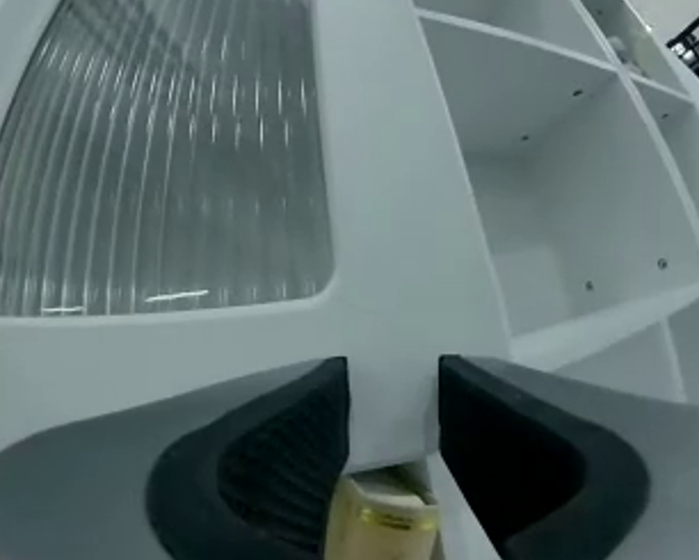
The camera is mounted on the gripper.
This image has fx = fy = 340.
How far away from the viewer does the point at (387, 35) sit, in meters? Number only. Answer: 0.127
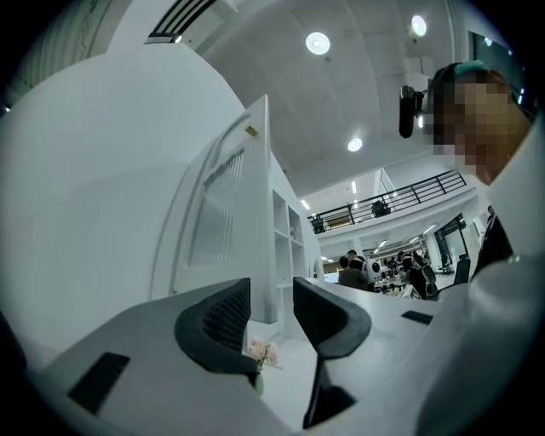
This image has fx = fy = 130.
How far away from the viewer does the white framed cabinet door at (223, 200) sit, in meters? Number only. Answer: 0.248
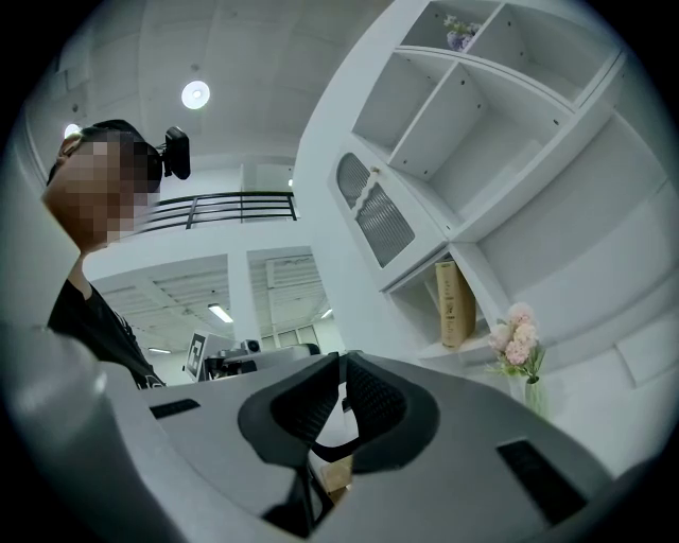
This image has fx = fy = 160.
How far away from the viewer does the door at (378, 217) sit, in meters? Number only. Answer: 0.538
